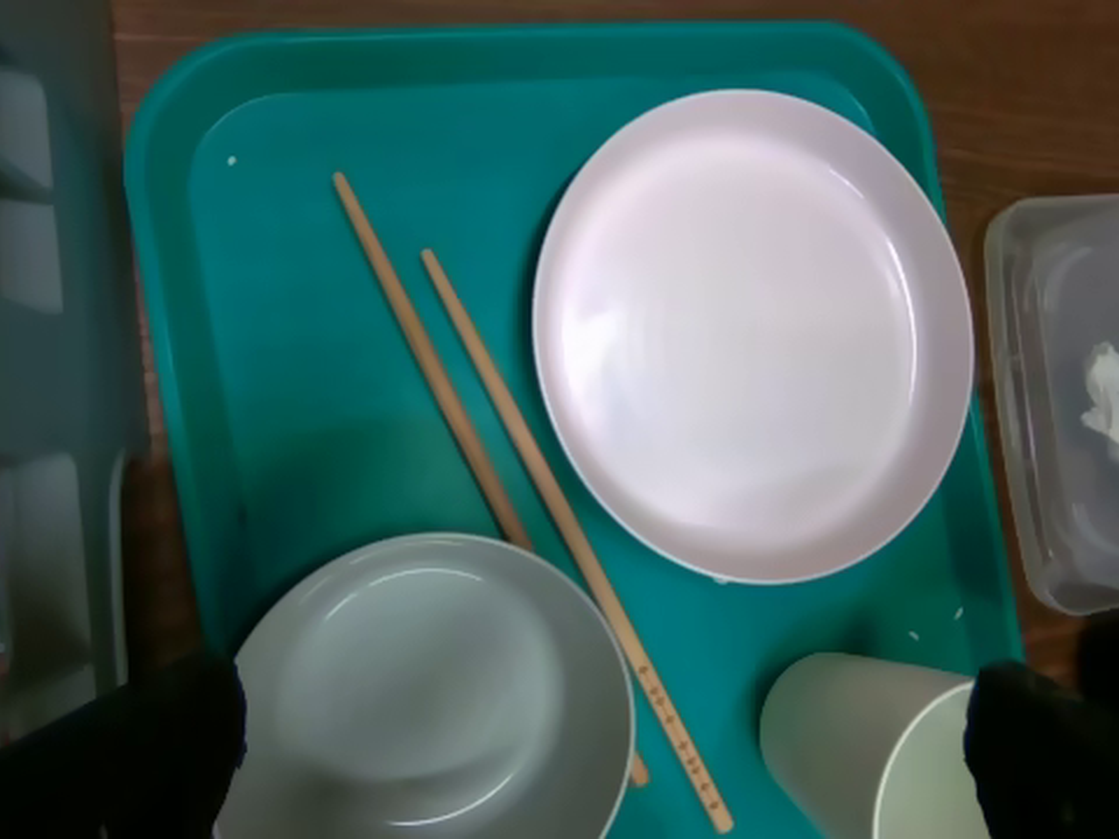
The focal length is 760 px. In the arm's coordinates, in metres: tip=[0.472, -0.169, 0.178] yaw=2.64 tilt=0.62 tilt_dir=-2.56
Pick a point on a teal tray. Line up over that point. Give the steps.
Teal tray: pixel (458, 117)
Where the gripper would land: (453, 562)
Error right in the image: about -0.001 m
Error up in the image: about 0.157 m
Image right, in the arm's axes = (cos(yaw), sin(yaw)) = (cos(2.64), sin(2.64)) = (-0.877, 0.481)
Image up, in the arm's axes = (-sin(yaw), cos(yaw)) = (-0.481, -0.877)
Move = error right * image right + error up * image up = -0.001 * (-0.877, 0.481) + 0.157 * (-0.481, -0.877) = (-0.075, -0.138) m
New position = tip + move = (0.472, -0.169) + (-0.075, -0.138) = (0.397, -0.307) m
Length of the move = sqrt((-0.075)^2 + (-0.138)^2) = 0.157 m
Already lined up (within 0.02 m)? 0.157 >= 0.02, so no
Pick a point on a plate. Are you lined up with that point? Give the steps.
Plate: pixel (754, 334)
Where the gripper would land: (453, 562)
Error right in the image: about 0.118 m
Error up in the image: about 0.085 m
Image right, in the arm's axes = (cos(yaw), sin(yaw)) = (cos(2.64), sin(2.64)) = (-0.877, 0.481)
Image up, in the arm's axes = (-sin(yaw), cos(yaw)) = (-0.481, -0.877)
Move = error right * image right + error up * image up = 0.118 * (-0.877, 0.481) + 0.085 * (-0.481, -0.877) = (-0.144, -0.018) m
New position = tip + move = (0.472, -0.169) + (-0.144, -0.018) = (0.328, -0.187) m
Length of the move = sqrt((-0.144)^2 + (-0.018)^2) = 0.145 m
Lined up (within 0.02 m)? 0.145 >= 0.02, so no
